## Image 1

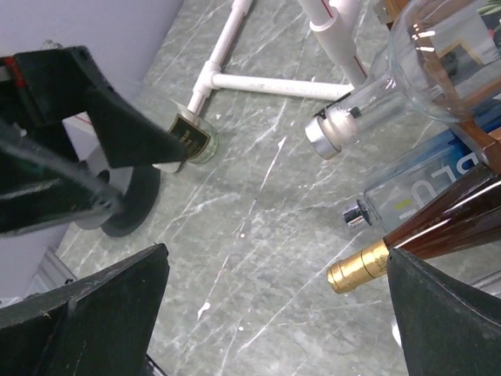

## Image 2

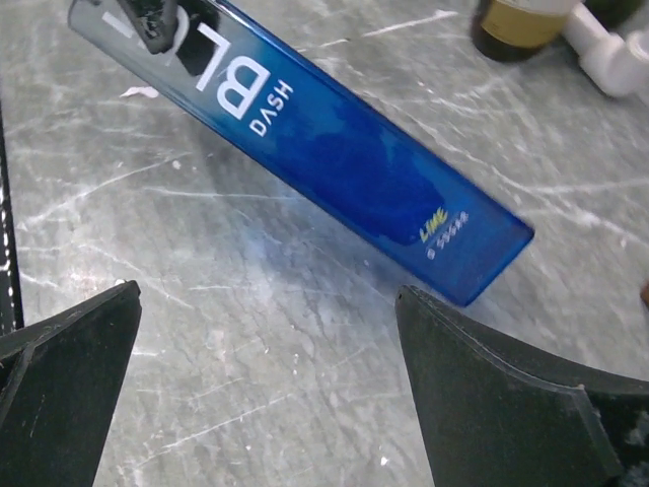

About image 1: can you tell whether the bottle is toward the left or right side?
right
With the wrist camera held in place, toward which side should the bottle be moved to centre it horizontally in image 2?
left
